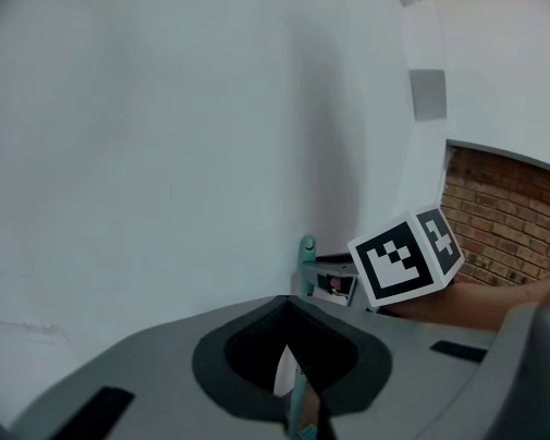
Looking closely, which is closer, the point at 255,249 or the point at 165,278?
the point at 165,278

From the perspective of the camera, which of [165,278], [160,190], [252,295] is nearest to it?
[160,190]

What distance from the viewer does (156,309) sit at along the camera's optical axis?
6.06 inches

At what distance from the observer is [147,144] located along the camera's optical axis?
0.365 ft

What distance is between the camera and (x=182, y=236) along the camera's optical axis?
0.154 m

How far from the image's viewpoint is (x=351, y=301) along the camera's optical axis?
0.161 m

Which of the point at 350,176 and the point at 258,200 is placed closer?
the point at 258,200

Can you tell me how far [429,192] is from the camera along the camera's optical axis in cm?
51.1

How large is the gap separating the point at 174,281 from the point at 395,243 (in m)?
0.213

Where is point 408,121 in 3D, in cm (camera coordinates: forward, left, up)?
(46.8, -51.9, 38.6)

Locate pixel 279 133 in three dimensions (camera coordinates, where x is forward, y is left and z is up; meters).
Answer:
(0.183, -0.005, 0.104)

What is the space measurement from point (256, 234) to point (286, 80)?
19.8 cm

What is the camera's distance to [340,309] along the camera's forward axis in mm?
82

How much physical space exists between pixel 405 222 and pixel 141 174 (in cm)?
21.1

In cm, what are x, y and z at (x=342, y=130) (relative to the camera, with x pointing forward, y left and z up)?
(24.9, -11.5, 15.6)

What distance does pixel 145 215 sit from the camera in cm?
12.7

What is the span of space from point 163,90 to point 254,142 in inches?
3.95

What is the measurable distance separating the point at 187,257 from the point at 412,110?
2.882 ft

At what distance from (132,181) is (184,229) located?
0.065m

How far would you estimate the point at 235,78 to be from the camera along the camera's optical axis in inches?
5.18

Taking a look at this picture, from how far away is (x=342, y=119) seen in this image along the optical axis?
240 millimetres

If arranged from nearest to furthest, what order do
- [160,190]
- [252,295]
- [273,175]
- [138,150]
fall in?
[138,150]
[160,190]
[273,175]
[252,295]

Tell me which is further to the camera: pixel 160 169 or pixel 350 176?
pixel 350 176
